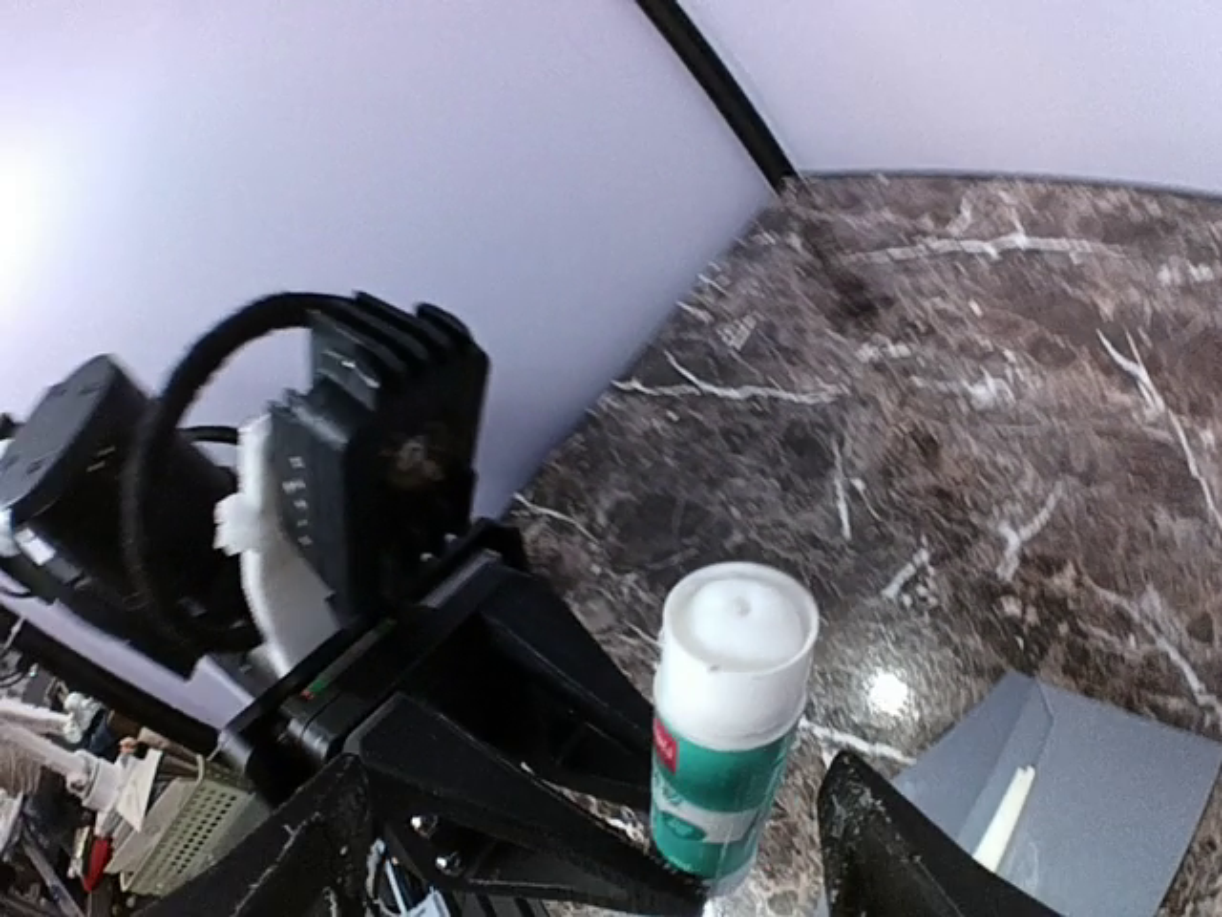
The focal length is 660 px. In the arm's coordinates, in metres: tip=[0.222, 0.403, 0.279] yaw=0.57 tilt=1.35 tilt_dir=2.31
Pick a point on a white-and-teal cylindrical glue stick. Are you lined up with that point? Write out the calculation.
White-and-teal cylindrical glue stick: at (739, 621)
Where the gripper would land if it went straight down: (658, 818)
Offset right in the picture ≈ 0.033 m
Offset up in the picture ≈ 0.012 m
Picture right, in the arm's axes = (cos(yaw), sin(yaw)) = (cos(0.57), sin(0.57)) = (0.842, 0.540)
Picture up, in the arm's axes = (-sin(yaw), cos(yaw)) = (-0.540, 0.842)
Move = offset right × picture right + offset up × picture up = 0.033 × (0.842, 0.540) + 0.012 × (-0.540, 0.842) = (0.021, 0.028) m
Goal = tip + move = (0.222, 0.403) + (0.021, 0.028) = (0.243, 0.431) m
Length of the move = √(0.021² + 0.028²) = 0.035 m
Lined up (within 0.02 m)? 0.035 ≥ 0.02, so no
